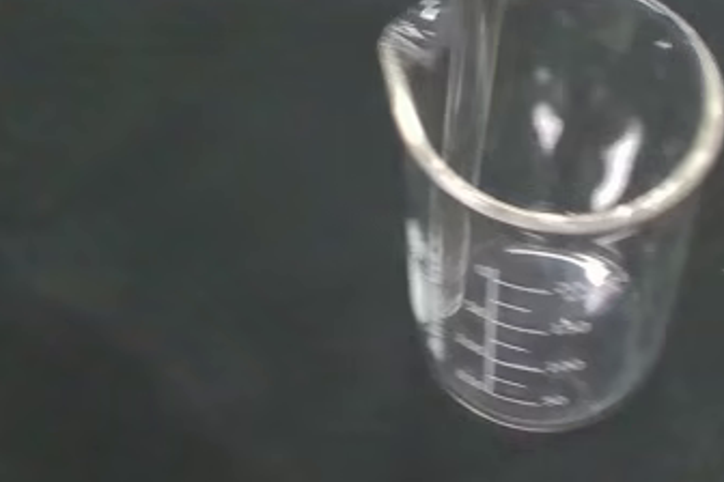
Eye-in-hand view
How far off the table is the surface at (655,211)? around 0.094 m
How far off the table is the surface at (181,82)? around 0.000 m
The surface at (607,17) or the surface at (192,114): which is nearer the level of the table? the surface at (192,114)
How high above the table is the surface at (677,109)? around 0.085 m
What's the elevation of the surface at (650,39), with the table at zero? around 0.090 m
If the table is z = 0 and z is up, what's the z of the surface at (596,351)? around 0.039 m
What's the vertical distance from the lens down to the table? around 0.307 m
